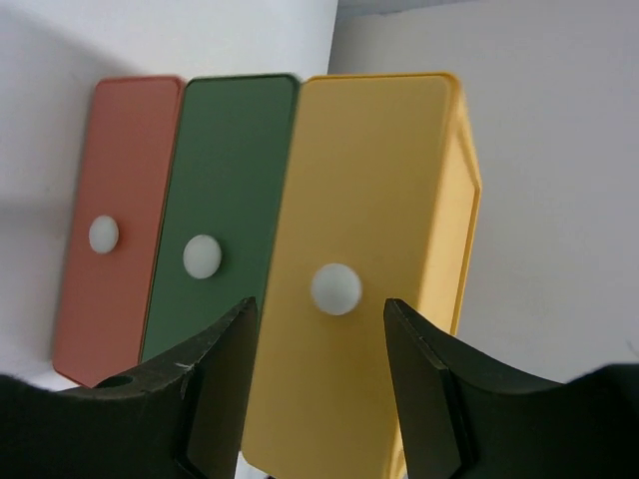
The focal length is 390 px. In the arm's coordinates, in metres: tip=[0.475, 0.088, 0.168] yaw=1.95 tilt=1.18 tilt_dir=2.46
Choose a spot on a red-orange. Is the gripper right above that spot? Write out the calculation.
Red-orange: at (118, 258)
Going straight down, the gripper lands at: (29, 235)
Error right in the image ≈ 0.018 m
Error up in the image ≈ -0.014 m
Image right, in the arm's axes = (cos(yaw), sin(yaw)) = (cos(1.95), sin(1.95)) = (-0.370, 0.929)
Image up, in the arm's axes = (-sin(yaw), cos(yaw)) = (-0.929, -0.370)
Move = error right × image right + error up × image up = 0.018 × (-0.370, 0.929) + (-0.014) × (-0.929, -0.370) = (0.006, 0.022) m
Goal = tip + move = (0.475, 0.088) + (0.006, 0.022) = (0.481, 0.110) m
Length of the move = √(0.006² + 0.022²) = 0.023 m
Lined up (within 0.02 m)? 0.023 ≥ 0.02, so no
